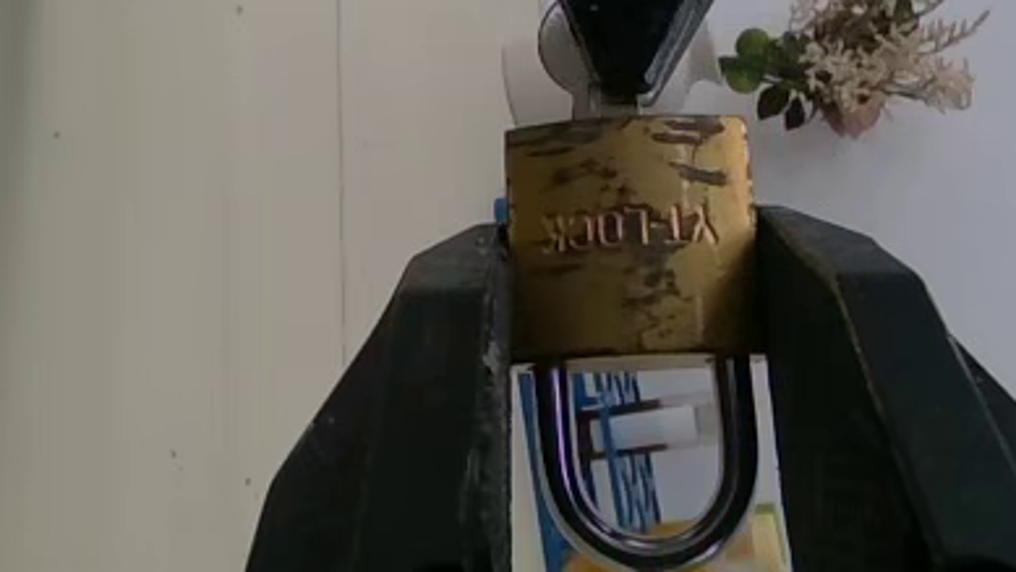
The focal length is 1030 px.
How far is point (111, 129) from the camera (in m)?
0.235
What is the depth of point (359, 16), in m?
0.402
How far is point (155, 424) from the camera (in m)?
0.228
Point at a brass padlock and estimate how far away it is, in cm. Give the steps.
Location: (628, 207)
Endpoints: (509, 239), (754, 233)
Size in pixels = √((754 - 509)² + (239 - 233)²) = 245 px
Physical size ≈ 2.3 cm
Distance = focal length × physical size / size in pixels = 1030 × 2.3 / 245 = 9.7 cm
